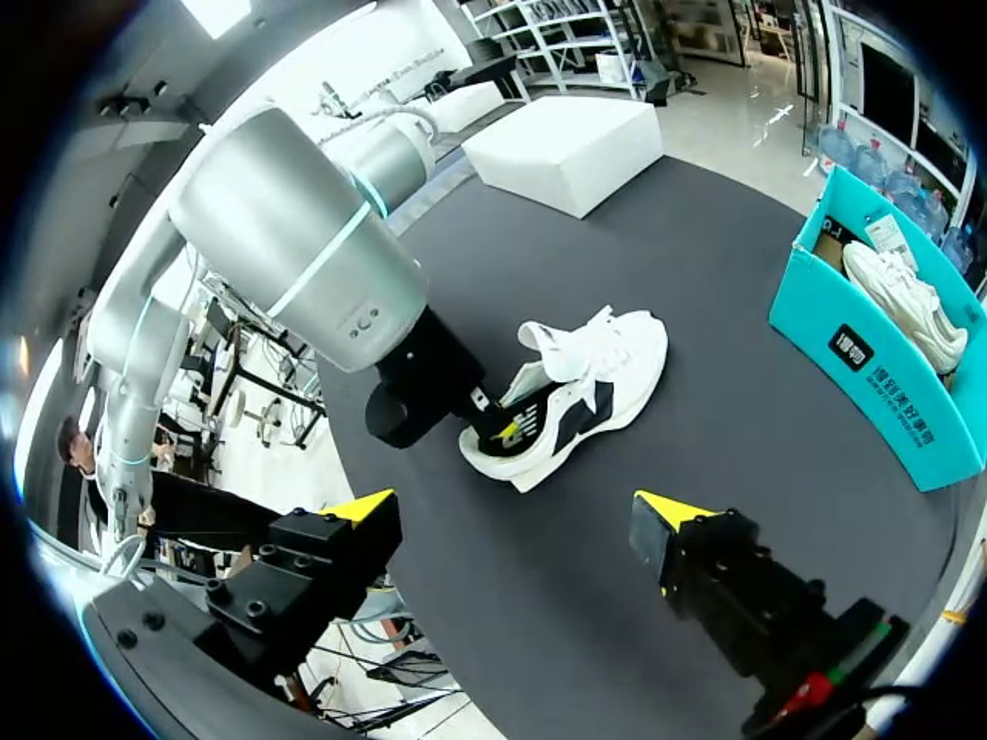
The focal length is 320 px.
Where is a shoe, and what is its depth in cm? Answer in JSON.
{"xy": [591, 384], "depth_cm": 34.2}
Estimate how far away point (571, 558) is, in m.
0.349
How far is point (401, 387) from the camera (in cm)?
23.6
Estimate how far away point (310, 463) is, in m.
1.807
